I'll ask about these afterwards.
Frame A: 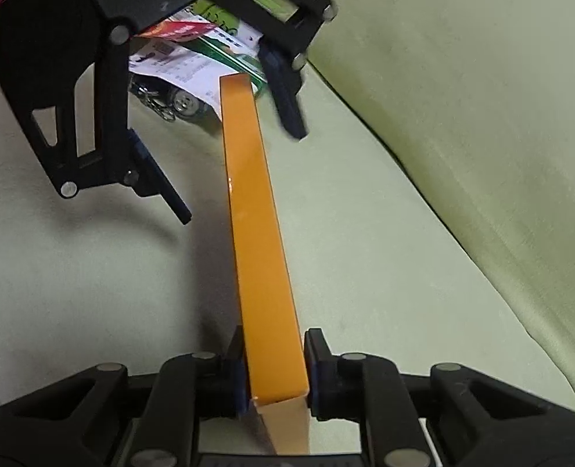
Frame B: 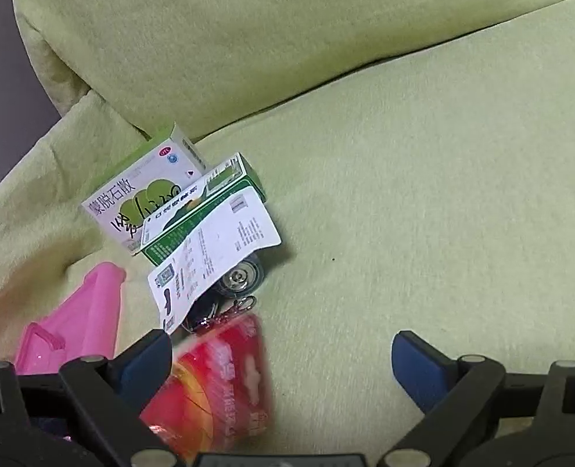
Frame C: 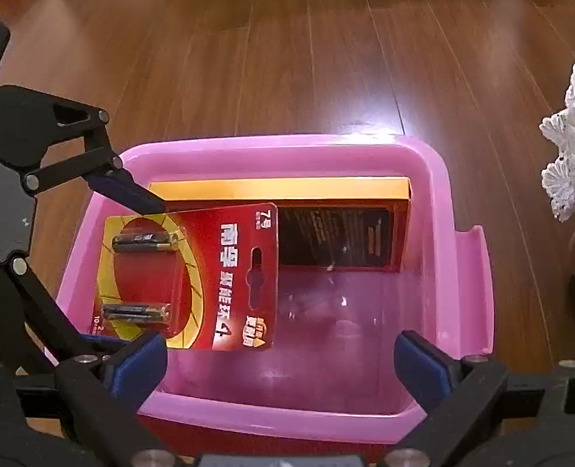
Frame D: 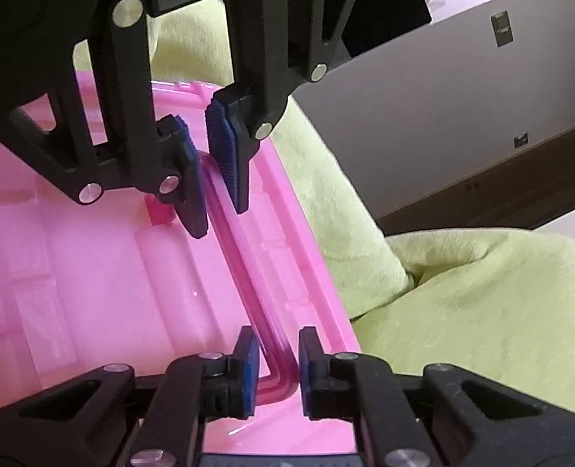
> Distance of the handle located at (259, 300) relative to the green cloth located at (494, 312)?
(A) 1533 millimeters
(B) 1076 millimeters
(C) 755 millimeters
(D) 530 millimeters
D
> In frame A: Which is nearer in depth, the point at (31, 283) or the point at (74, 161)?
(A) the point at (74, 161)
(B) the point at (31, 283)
A
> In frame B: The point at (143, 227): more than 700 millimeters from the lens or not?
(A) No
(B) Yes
A
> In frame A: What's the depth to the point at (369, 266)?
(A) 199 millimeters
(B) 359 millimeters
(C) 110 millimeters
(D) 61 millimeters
B
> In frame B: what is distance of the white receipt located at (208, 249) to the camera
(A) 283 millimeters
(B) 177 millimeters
A
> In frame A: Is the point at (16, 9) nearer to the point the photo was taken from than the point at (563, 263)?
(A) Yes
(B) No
A
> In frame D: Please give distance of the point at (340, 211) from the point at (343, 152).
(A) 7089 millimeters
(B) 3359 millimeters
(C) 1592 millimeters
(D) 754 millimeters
C
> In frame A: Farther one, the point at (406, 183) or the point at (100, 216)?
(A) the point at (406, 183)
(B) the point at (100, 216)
A
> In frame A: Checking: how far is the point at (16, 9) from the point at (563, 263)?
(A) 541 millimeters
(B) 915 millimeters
A
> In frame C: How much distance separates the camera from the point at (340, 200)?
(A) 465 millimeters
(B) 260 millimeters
B
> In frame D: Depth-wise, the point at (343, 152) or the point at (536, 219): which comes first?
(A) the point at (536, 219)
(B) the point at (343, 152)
B
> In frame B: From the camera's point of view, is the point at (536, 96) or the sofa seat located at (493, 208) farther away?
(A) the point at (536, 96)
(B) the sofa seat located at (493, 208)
A
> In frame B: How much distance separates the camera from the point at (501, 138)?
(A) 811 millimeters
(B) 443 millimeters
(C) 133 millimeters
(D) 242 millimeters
D
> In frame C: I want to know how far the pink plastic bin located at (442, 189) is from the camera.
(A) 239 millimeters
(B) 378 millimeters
A
